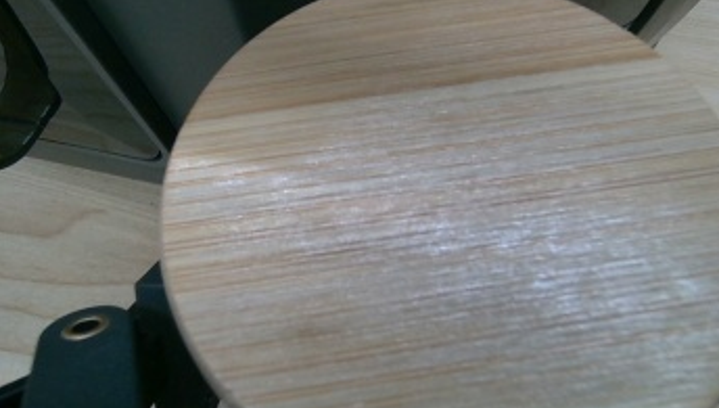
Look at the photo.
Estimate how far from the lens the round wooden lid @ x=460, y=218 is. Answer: 6.5 cm
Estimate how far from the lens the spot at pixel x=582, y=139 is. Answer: 6.9 cm
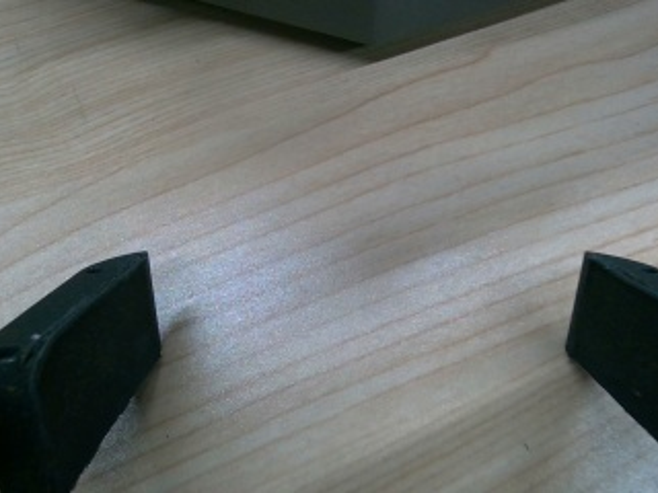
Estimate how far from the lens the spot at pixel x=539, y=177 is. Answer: 14.7 cm
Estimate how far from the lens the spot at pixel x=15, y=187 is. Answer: 14.4 cm
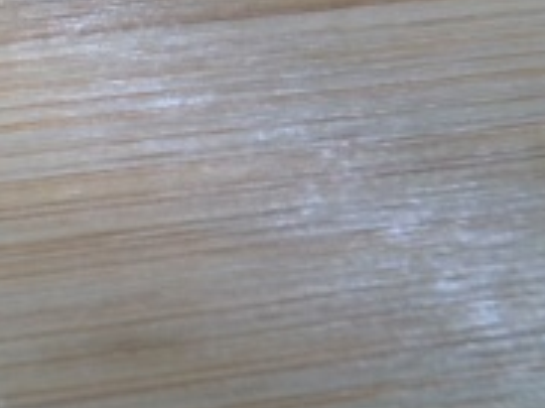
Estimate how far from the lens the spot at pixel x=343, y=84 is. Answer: 7.2 cm
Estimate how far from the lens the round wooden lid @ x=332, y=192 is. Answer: 6.7 cm
